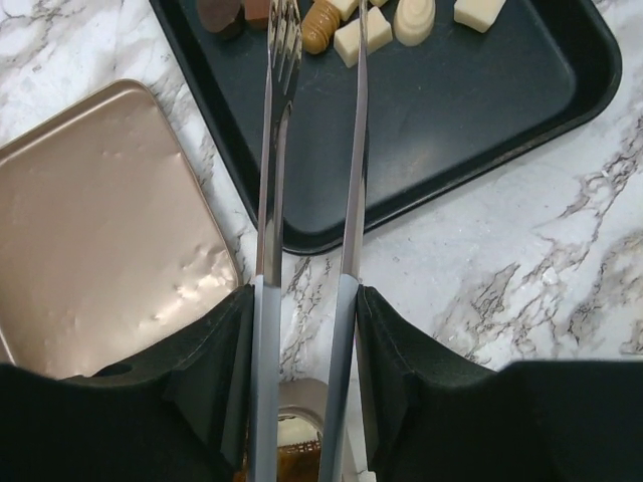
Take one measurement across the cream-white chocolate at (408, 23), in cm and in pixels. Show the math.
Actual size ≈ 2.6 cm
Edge pixels: (394, 23), (433, 23)
Size in the image = 433 − 394 = 39 px
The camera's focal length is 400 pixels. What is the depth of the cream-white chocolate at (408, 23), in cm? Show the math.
Depth = focal length × actual size ÷ size in the image = 400 × 2.6 ÷ 39 = 26.7 cm
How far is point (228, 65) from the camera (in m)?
0.281
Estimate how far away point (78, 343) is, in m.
0.278
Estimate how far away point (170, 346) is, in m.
0.088
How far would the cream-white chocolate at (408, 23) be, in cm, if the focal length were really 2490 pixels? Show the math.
Depth = focal length × actual size ÷ size in the image = 2490 × 2.6 ÷ 39 = 166.0 cm
